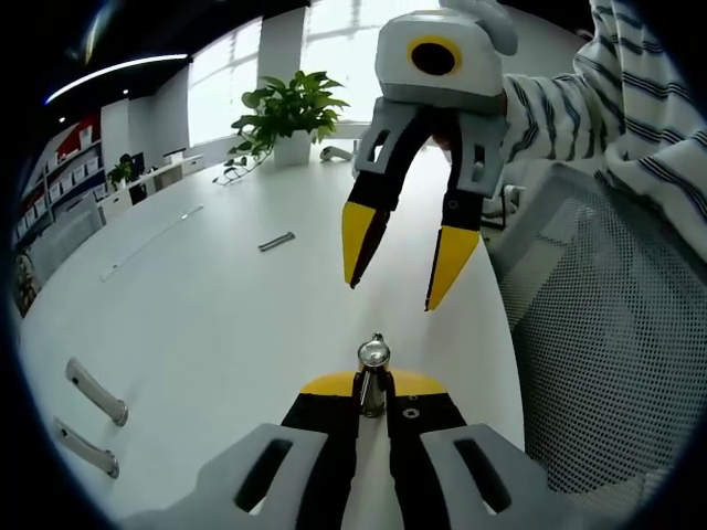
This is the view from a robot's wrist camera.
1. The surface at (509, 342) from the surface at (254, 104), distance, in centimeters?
About 93.4 centimeters apart.
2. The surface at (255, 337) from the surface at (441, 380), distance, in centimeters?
About 14.5 centimeters apart.
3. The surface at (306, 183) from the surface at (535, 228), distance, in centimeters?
About 48.7 centimeters apart.
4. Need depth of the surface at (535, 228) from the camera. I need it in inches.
That's 9.1 inches.
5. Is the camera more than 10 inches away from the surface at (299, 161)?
yes
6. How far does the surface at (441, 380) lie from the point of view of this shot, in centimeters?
Depth: 14.4 centimeters.
